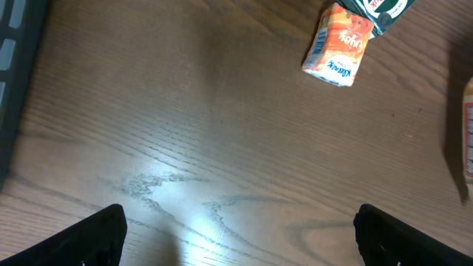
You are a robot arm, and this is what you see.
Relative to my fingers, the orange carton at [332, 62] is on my right.
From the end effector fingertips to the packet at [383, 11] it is 277 mm.
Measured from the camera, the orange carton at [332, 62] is 251 mm away.
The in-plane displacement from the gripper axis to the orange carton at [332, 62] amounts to 100 mm right and 29 mm up.
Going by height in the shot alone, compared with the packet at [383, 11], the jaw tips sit lower.
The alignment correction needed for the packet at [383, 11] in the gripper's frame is 156 mm right and 78 mm up.
